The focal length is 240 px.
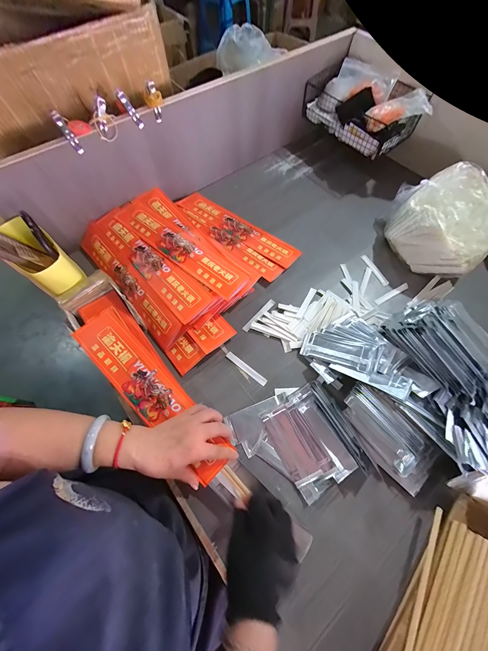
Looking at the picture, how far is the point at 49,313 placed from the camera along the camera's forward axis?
1177 mm

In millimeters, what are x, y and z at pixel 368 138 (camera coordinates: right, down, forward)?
(309, -463, 606)

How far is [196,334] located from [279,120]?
2.129 ft

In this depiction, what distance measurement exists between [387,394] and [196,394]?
32.4 cm

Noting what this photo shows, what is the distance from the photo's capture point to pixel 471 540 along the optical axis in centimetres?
33.4

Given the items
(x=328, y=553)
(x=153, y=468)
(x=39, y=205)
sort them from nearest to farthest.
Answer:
(x=153, y=468) → (x=328, y=553) → (x=39, y=205)

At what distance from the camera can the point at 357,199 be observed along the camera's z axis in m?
0.66

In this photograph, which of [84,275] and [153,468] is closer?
[153,468]

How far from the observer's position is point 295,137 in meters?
0.75

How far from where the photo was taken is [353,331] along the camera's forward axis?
464 mm

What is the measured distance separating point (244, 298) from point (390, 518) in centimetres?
44.7

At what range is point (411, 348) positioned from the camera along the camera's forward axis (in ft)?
1.32

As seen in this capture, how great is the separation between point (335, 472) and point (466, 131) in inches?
32.92

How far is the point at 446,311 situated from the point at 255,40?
2.860 feet

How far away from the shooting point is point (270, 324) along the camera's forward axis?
49.9 centimetres

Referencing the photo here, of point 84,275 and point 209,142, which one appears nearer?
point 84,275

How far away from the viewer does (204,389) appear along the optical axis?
17.98 inches

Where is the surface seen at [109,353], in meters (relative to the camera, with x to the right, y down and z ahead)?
(-0.232, 0.048, 0.421)

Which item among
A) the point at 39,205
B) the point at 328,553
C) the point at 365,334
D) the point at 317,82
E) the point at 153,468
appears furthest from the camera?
the point at 317,82

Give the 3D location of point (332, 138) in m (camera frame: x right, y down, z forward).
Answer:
(0.258, -0.545, 0.712)

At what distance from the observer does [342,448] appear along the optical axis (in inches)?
15.21

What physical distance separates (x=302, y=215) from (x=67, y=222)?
1.994 ft

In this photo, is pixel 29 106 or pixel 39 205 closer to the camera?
pixel 29 106
